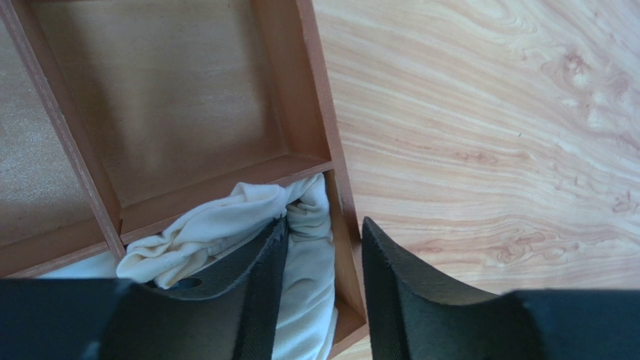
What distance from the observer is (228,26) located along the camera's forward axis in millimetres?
151

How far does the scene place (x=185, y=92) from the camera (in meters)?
0.146

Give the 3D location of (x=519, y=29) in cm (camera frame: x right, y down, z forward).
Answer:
(16.0, -12.6, 26.4)

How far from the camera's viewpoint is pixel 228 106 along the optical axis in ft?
0.514

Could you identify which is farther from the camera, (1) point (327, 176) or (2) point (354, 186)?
(2) point (354, 186)

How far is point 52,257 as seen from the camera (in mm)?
109

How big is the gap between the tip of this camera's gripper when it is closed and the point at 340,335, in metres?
0.055

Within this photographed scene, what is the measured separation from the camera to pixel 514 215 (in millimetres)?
300

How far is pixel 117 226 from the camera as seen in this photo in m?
0.117

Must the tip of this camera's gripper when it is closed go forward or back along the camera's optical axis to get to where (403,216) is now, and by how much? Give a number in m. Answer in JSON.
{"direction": "forward", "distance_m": 0.079}

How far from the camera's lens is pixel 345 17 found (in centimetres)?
18.3

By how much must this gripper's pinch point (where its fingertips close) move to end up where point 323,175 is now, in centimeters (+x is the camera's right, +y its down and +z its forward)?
(0.0, -2.2, 0.0)

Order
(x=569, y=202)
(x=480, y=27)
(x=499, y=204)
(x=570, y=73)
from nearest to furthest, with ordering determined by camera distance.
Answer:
1. (x=480, y=27)
2. (x=499, y=204)
3. (x=570, y=73)
4. (x=569, y=202)

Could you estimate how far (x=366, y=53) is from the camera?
0.635 ft

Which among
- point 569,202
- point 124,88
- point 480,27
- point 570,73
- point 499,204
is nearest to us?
point 124,88

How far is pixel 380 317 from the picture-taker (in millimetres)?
92

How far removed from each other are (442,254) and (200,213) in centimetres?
20.0

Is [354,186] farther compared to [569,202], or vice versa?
[569,202]

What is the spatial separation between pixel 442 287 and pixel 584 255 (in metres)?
0.435

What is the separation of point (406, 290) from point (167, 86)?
13.1cm

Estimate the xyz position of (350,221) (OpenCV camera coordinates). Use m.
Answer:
(0.012, 0.018, 0.148)

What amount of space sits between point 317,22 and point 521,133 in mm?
215

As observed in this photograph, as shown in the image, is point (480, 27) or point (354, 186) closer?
point (354, 186)

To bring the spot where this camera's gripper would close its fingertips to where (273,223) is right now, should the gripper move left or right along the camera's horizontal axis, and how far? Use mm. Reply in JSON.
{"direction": "left", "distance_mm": 20}

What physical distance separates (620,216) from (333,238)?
480mm

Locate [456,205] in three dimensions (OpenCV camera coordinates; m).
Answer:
(0.105, 0.018, 0.256)

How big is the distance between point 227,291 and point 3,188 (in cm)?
11.4
